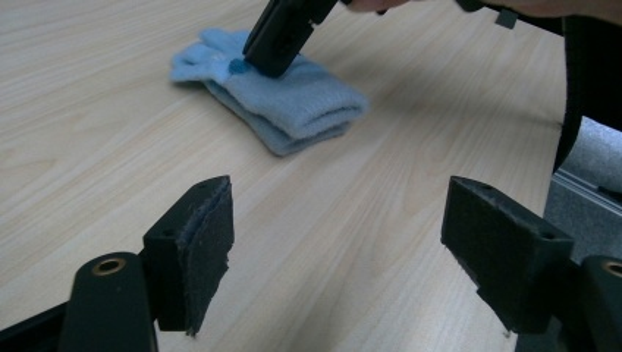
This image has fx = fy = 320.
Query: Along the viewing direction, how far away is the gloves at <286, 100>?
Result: 18.3 cm
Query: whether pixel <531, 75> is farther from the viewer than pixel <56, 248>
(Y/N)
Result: Y
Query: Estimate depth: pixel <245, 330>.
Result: 12.8 cm
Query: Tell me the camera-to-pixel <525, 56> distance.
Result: 32.0 cm
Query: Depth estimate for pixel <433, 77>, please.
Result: 27.1 cm
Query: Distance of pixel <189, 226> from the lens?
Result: 7.0 cm
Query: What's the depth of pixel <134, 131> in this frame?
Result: 18.6 cm
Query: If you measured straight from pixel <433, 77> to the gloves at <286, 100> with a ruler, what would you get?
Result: 15.4 cm
